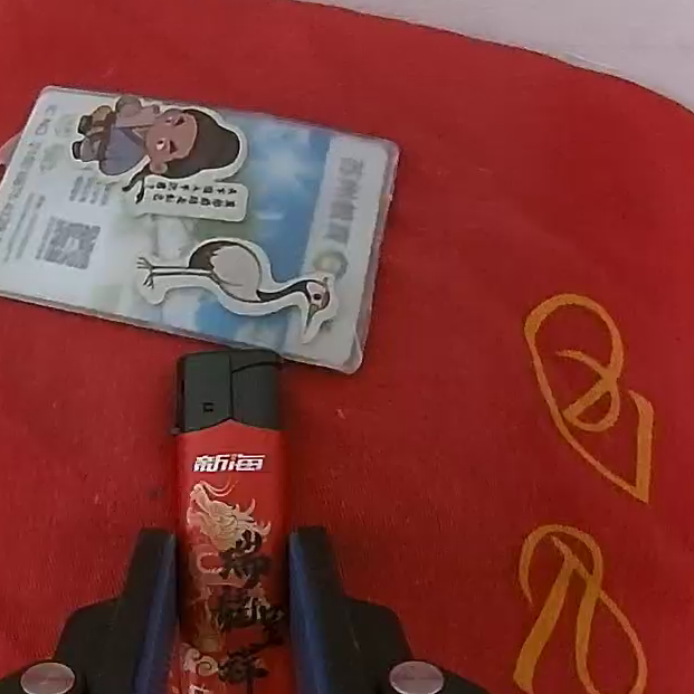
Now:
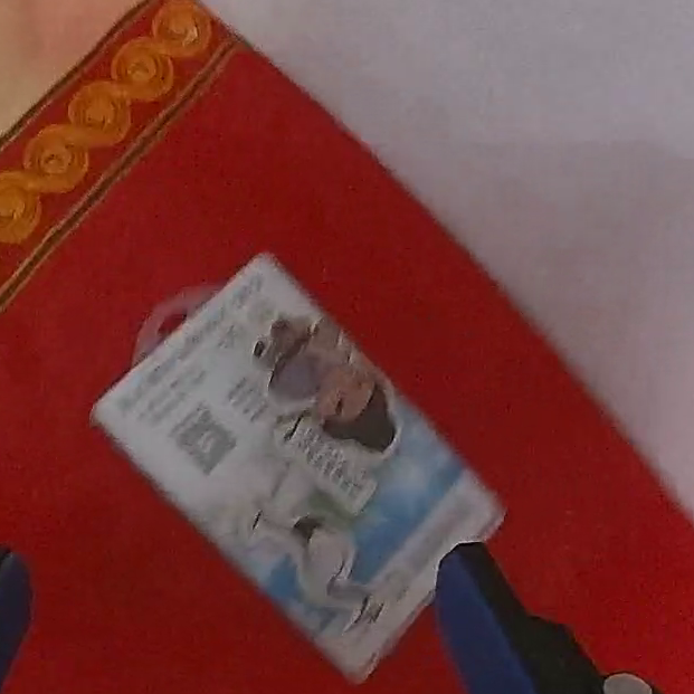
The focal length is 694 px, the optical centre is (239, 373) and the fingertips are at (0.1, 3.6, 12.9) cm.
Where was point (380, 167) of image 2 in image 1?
out of view
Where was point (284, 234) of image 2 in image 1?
[54, 66]
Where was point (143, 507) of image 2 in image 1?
[45, 330]
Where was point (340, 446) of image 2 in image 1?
[193, 178]
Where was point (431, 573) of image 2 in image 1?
[362, 235]
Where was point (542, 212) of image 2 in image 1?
out of view
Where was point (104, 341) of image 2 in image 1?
out of view
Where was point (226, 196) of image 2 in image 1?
out of view
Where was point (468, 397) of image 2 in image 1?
[298, 81]
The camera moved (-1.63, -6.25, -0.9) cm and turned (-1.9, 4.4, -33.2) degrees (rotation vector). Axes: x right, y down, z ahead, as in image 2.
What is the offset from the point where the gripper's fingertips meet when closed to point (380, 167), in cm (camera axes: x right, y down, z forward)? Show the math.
Same point in image 1: out of view, so can't triangulate
Depth: about 16.2 cm
Right of the camera: about 3.5 cm
Down from the camera: about -5.0 cm
From the fingertips = (right, down, depth) - fingertips = (3.5, -5.0, 16.2) - (0.1, 3.6, 12.9) = (3.4, -8.6, 3.3) cm
Between the fingers? no
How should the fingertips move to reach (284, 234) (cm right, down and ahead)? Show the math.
Same point in image 1: (54, 66)
Lens distortion: too large to triangulate
Depth: about 15.5 cm
Right of the camera = (x - centre x) * depth / focal length = (284 - 239) * 15.5 / 694 = 1.0 cm
Down from the camera = (y - centre y) * depth / focal length = (234 - 373) * 15.5 / 694 = -3.1 cm
From the fingertips = (right, down, depth) - fingertips = (1.0, -3.1, 15.5) - (0.1, 3.6, 12.9) = (0.9, -6.7, 2.6) cm
Between the fingers? no
